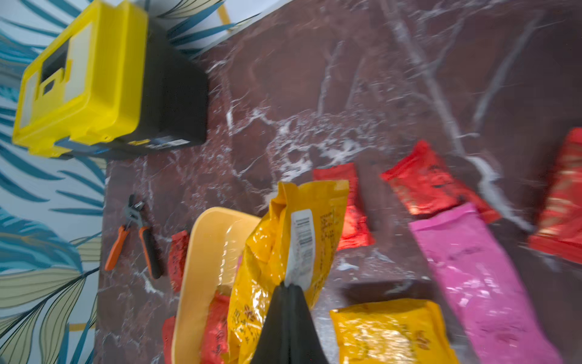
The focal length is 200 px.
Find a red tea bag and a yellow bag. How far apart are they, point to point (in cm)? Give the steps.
Red tea bag: at (423, 183), depth: about 20.7 cm
Yellow bag: at (292, 243), depth: about 9.0 cm
Offset across the image: about 13.9 cm
Depth offset = 20.7 - 9.0 = 11.7 cm
Total distance = sqrt(offset across the image^2 + depth offset^2) = sqrt(13.9^2 + 11.7^2) = 18.2 cm
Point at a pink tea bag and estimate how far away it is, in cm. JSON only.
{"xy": [471, 267], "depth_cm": 17.8}
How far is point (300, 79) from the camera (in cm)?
32.3
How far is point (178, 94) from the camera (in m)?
0.347
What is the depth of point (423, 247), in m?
0.204
